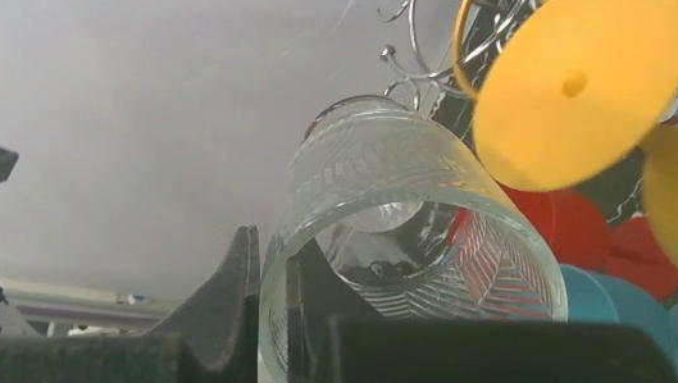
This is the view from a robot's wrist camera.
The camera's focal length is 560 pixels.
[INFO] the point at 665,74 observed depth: 15.8 centimeters
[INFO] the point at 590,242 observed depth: 42.7 centimeters
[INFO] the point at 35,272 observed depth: 84.4 centimeters
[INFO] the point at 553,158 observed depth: 17.7 centimeters
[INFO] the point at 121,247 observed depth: 87.5 centimeters
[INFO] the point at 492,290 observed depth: 15.4 centimeters
